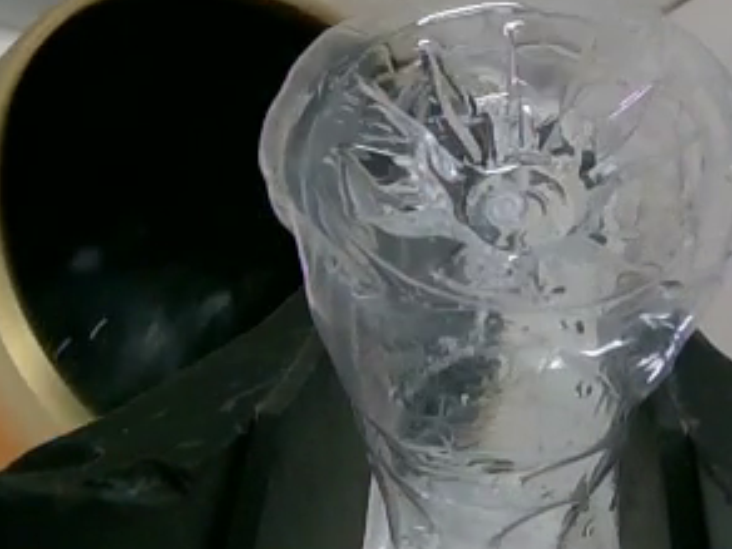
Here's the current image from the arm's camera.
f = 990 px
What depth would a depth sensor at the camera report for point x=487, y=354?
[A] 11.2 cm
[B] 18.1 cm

[A]

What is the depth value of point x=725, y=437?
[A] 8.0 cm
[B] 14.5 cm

[A]

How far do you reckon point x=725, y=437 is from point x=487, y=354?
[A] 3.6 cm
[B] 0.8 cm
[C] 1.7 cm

[A]

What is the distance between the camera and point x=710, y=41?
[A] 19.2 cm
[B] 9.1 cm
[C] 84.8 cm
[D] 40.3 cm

[C]

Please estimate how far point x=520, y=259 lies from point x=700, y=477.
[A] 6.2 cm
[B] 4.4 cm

[B]

